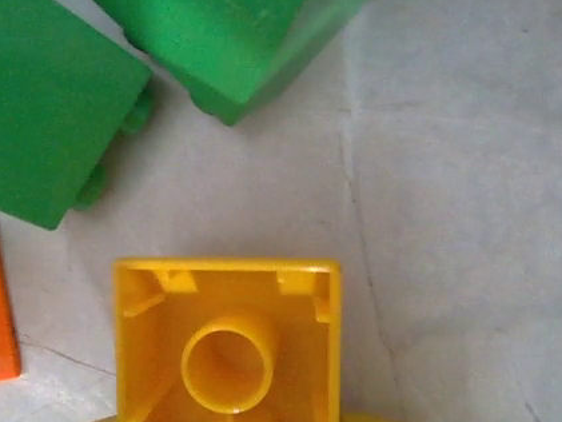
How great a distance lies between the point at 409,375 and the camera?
9.1 centimetres

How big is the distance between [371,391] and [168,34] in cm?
6.7

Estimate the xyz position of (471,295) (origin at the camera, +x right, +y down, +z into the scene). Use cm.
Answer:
(3.2, 1.4, 9.0)

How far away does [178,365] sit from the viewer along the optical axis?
8.5 cm

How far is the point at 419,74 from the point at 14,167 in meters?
0.066

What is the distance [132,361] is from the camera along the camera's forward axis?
0.076 m

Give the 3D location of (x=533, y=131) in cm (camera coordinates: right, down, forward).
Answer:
(4.0, -1.3, 8.9)

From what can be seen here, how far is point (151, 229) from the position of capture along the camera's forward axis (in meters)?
0.094

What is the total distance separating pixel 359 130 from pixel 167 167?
34 millimetres

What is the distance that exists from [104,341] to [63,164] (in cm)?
3.6

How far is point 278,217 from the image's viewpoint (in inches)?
3.64

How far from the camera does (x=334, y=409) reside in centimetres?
7.3

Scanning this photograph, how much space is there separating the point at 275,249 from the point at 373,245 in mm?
17

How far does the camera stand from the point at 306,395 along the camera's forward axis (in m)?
0.084

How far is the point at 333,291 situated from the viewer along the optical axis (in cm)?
7.1

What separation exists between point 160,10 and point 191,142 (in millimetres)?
25

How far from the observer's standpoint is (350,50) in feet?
0.298

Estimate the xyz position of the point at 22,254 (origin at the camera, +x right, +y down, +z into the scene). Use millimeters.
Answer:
(-50, 8, 96)
